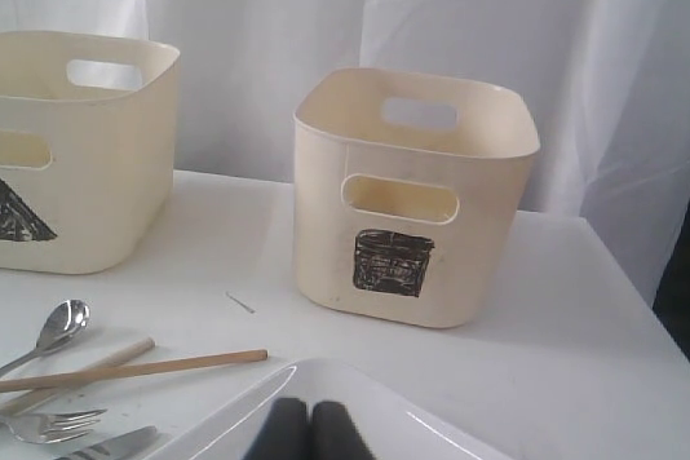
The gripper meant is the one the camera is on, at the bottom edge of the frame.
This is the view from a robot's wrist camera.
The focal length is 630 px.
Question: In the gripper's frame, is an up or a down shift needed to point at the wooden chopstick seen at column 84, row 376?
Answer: Down

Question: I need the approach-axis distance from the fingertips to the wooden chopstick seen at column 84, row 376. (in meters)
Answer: 0.255 meters

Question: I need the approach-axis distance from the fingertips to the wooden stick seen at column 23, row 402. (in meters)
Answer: 0.233 meters

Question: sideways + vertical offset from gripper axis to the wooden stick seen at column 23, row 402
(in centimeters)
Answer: Left: 16.7 centimeters / down: 13.5 centimeters

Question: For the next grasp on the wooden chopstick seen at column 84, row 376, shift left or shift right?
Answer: Left

